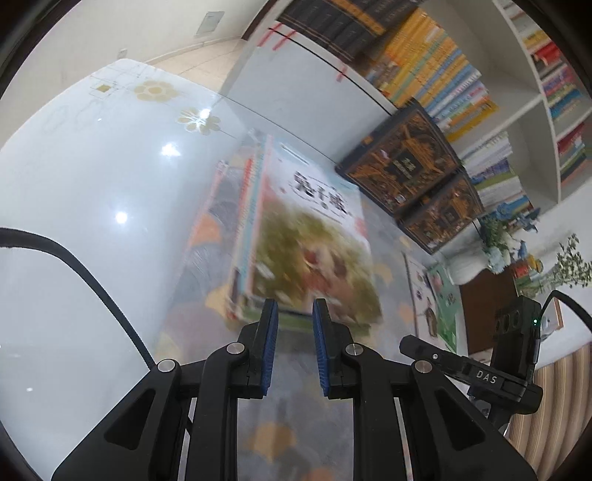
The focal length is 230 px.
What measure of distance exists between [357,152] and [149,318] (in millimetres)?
441

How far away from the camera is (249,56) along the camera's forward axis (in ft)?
0.966

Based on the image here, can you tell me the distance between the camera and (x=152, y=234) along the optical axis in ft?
0.625

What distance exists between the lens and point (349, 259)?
0.822 ft

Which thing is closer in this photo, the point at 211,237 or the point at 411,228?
the point at 211,237

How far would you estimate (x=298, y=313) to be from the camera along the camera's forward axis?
0.182 m

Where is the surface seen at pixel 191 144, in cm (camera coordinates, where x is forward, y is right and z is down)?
(27.0, -14.1, -14.2)

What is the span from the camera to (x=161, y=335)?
0.155 meters

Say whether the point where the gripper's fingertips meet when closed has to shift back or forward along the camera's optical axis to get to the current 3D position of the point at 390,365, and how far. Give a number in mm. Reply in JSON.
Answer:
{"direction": "back", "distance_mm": 64}

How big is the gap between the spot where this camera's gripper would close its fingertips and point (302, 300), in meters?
0.055

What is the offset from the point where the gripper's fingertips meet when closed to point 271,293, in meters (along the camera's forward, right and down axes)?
(0.039, -0.017, 0.000)

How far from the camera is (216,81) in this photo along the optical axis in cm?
37.2

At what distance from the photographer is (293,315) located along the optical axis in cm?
18.5

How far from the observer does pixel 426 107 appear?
368mm

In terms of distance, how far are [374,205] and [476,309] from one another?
23.81 inches

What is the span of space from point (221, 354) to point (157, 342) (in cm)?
12.3

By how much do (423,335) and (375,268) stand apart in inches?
7.25

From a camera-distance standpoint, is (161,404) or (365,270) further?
(365,270)

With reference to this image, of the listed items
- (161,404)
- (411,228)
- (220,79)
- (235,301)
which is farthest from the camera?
(411,228)

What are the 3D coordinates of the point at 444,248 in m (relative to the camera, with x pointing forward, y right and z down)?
(0.686, 0.539, 0.006)

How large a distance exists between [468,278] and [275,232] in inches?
29.46

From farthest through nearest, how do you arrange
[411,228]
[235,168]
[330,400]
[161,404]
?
[411,228] → [235,168] → [330,400] → [161,404]

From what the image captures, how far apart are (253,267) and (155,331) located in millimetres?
102

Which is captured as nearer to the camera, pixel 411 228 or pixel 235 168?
pixel 235 168

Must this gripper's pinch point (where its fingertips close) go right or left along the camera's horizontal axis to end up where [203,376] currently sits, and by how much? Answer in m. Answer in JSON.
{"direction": "left", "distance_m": 0.029}

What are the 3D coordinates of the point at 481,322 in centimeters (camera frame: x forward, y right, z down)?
(57.7, 68.3, 27.4)

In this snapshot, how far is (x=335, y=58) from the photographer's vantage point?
29.1 centimetres
